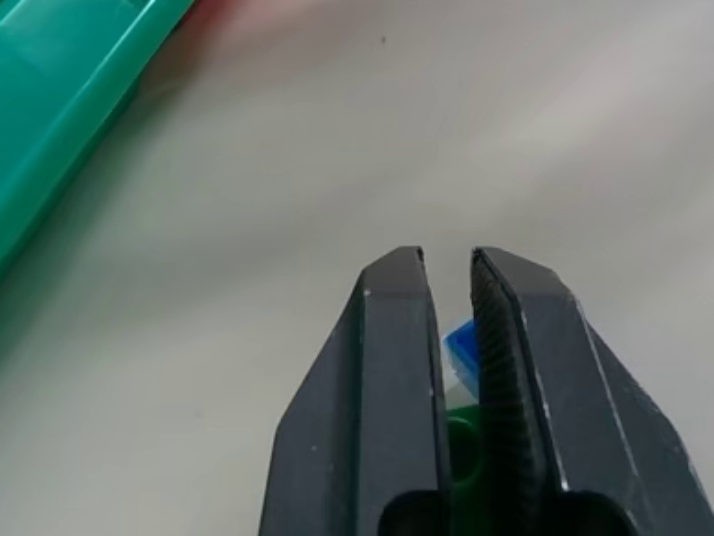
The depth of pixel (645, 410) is 6.5 centimeters.
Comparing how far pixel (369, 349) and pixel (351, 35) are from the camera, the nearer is pixel (369, 349).
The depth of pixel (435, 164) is 15.7 centimeters.
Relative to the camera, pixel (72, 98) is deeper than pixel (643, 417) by 8.6 centimeters.
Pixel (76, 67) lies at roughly 15.4 centimeters from the camera.
